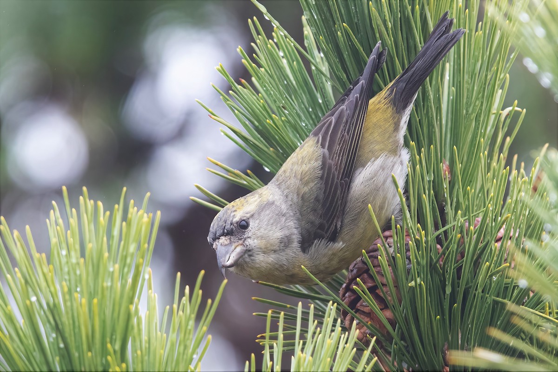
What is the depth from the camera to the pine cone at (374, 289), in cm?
435.8
